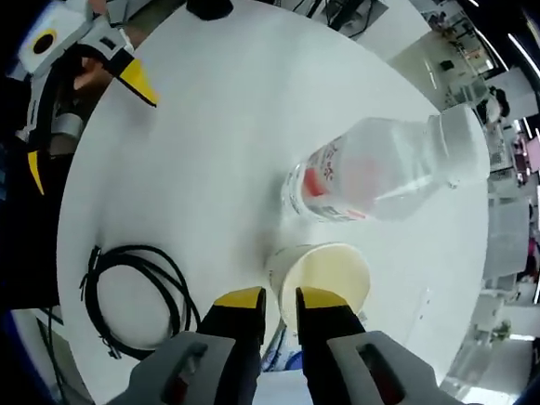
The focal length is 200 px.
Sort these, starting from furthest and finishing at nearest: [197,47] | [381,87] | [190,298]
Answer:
[381,87]
[197,47]
[190,298]

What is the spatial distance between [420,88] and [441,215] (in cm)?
247.6

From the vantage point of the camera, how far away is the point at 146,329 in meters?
0.148

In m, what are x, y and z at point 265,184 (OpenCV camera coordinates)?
(-0.005, -0.018, 0.199)

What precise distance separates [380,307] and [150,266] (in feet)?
0.983

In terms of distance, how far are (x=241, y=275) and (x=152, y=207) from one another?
109 millimetres

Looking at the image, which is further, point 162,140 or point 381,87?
point 381,87

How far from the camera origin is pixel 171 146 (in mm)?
177

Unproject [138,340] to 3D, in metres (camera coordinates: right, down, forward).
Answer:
(-0.148, 0.154, 0.142)

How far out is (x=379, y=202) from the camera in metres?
0.089

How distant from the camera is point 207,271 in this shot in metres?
0.176

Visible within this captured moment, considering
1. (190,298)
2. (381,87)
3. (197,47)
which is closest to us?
(190,298)

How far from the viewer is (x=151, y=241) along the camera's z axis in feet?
0.538

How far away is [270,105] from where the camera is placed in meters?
0.209

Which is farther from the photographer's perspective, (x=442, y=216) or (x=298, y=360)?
(x=442, y=216)

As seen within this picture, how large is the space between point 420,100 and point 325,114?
0.323 m

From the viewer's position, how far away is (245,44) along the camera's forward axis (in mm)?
210

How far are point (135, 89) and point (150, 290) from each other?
18.4 centimetres

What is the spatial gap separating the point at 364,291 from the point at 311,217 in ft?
0.239

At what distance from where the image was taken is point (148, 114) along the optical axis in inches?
6.74

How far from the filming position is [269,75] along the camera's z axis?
213mm

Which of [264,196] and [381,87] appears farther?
[381,87]

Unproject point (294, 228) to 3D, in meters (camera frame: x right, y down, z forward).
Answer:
(0.025, 0.027, 0.203)
